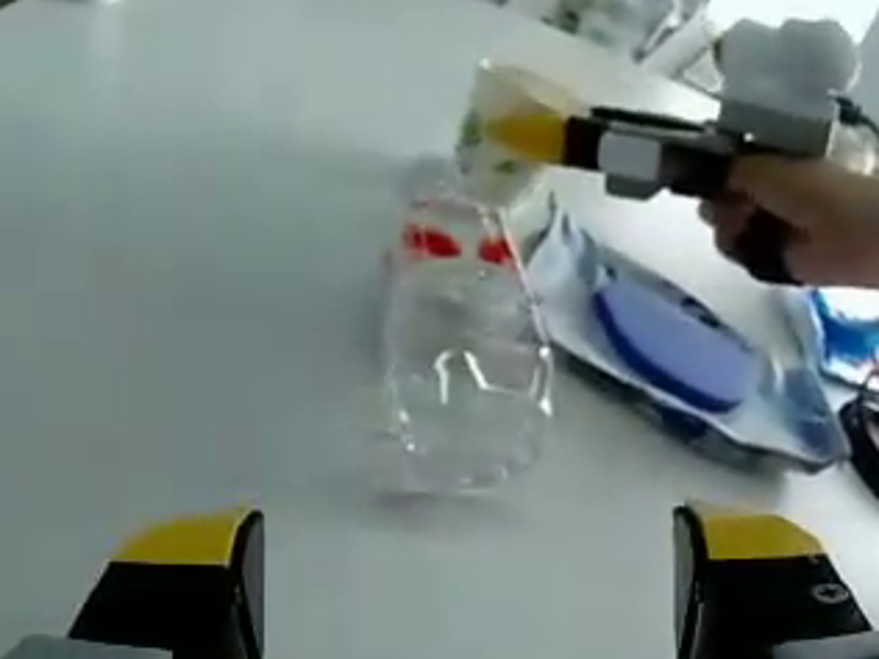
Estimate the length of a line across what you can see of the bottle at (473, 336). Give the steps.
Actual span ≈ 5.6 cm
Edge pixels: (385, 340), (543, 333)
Apparent span = √((543 − 385)² + (340 − 333)²) = 158 px
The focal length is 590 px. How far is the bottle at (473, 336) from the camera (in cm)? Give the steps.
Depth = focal length × actual span ÷ apparent span = 590 × 5.6 ÷ 158 = 20.9 cm
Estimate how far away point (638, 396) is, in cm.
27.2
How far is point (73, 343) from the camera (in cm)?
17.9
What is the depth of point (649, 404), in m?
0.27
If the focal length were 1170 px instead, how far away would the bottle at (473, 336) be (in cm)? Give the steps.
Depth = focal length × actual span ÷ apparent span = 1170 × 5.6 ÷ 158 = 41.5 cm
